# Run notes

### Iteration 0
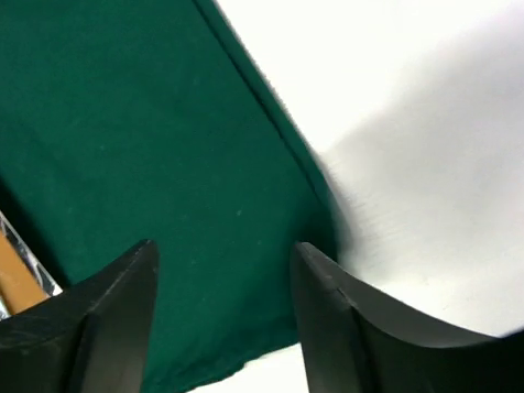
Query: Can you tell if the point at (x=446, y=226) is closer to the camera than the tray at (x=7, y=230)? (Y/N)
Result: Y.

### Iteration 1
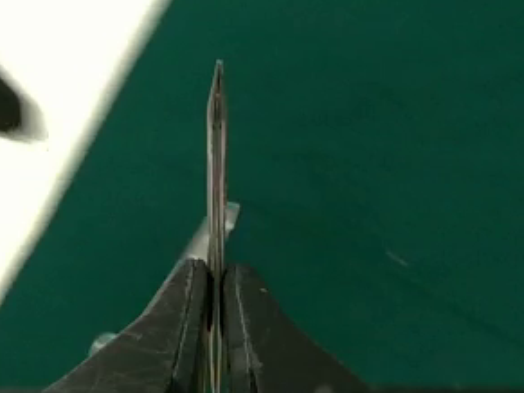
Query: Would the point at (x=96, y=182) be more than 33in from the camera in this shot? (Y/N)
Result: N.

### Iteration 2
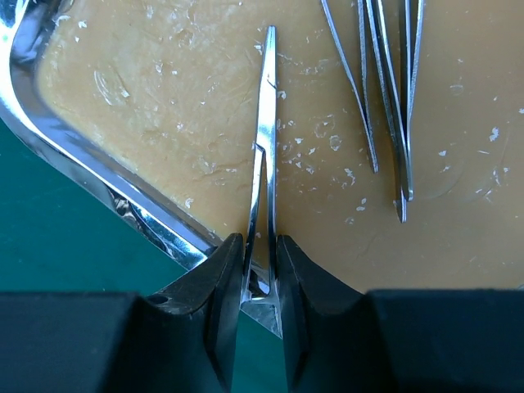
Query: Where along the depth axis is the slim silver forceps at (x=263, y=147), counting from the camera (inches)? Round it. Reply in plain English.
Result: Relative to the camera, the slim silver forceps at (x=263, y=147) sit at a depth of 5in.
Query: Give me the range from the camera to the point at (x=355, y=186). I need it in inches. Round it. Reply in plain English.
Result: Seen from the camera, the point at (x=355, y=186) lies at a depth of 5in.

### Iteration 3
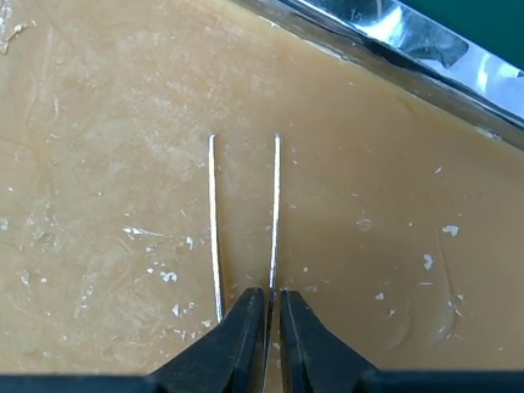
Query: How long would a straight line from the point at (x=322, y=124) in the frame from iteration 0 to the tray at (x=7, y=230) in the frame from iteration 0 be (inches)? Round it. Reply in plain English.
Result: The segment joining the point at (x=322, y=124) in the frame from iteration 0 and the tray at (x=7, y=230) in the frame from iteration 0 has a length of 9in.

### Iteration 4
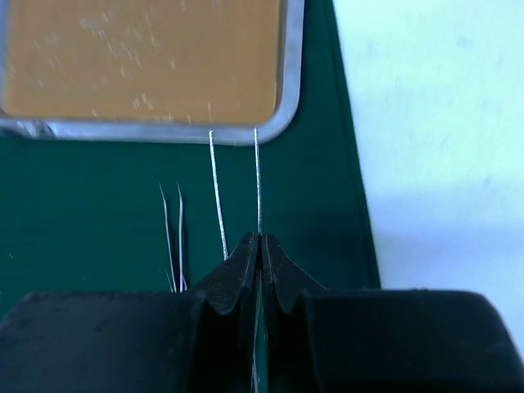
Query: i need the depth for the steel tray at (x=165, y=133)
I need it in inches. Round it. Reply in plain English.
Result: The z-distance from the camera to the steel tray at (x=165, y=133) is 9in.
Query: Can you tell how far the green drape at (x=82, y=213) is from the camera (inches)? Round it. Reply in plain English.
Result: From where the picture was taken, the green drape at (x=82, y=213) is about 10in away.
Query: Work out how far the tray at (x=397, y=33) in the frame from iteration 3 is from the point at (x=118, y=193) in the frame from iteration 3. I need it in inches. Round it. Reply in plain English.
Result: Going straight from the tray at (x=397, y=33) in the frame from iteration 3 to the point at (x=118, y=193) in the frame from iteration 3 covers 4in.
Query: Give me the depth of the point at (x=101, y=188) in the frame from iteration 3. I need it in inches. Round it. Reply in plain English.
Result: Judging by eye, the point at (x=101, y=188) in the frame from iteration 3 is 6in from the camera.
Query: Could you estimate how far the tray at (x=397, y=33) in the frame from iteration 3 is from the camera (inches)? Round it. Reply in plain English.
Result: Along the camera's viewing axis, the tray at (x=397, y=33) in the frame from iteration 3 is 5in out.
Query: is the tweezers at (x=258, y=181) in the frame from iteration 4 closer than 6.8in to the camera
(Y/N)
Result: N.
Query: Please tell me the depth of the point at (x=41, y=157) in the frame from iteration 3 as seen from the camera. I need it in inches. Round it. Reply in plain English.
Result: The point at (x=41, y=157) in the frame from iteration 3 lies at roughly 6in from the camera.
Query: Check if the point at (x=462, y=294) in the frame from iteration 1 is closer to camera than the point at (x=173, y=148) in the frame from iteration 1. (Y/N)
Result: Y.
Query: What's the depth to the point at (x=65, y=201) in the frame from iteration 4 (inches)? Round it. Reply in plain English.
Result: The z-distance from the camera to the point at (x=65, y=201) in the frame from iteration 4 is 10in.
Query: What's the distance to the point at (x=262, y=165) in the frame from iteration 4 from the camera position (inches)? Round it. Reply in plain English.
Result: From the lens, the point at (x=262, y=165) in the frame from iteration 4 is about 9in away.
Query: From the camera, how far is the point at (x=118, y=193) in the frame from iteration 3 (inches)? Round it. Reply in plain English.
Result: From the lens, the point at (x=118, y=193) in the frame from iteration 3 is about 6in away.
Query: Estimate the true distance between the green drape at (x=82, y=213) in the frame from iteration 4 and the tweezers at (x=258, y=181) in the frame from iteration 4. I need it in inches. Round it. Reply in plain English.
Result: In the real scene, the green drape at (x=82, y=213) in the frame from iteration 4 and the tweezers at (x=258, y=181) in the frame from iteration 4 are separated by 5in, point to point.
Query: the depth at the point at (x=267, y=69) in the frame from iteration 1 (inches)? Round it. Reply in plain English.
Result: The camera sees the point at (x=267, y=69) in the frame from iteration 1 at a depth of 18in.
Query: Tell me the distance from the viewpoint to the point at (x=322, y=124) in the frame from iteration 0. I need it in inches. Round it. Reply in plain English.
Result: The camera depth at the point at (x=322, y=124) in the frame from iteration 0 is 9in.
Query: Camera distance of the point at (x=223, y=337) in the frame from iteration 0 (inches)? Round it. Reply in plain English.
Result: The camera is separated from the point at (x=223, y=337) in the frame from iteration 0 by 11in.
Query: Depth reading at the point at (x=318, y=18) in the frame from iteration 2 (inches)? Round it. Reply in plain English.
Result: The distance between the lens and the point at (x=318, y=18) in the frame from iteration 2 is 4in.
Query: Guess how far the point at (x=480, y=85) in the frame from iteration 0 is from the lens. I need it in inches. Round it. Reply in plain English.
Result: The camera sees the point at (x=480, y=85) in the frame from iteration 0 at a depth of 9in.
